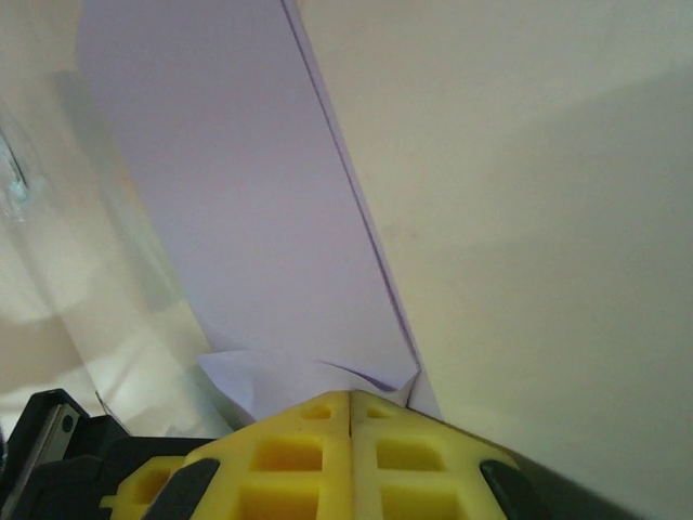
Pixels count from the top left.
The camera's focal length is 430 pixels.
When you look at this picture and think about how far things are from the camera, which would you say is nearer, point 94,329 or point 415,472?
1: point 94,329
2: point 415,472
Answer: 2
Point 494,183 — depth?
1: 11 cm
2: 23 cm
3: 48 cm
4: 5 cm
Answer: 4
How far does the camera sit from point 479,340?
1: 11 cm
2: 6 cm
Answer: 2
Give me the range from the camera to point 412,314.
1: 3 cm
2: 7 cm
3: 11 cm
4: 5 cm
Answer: 2
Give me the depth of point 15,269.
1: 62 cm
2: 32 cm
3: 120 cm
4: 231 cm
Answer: 1
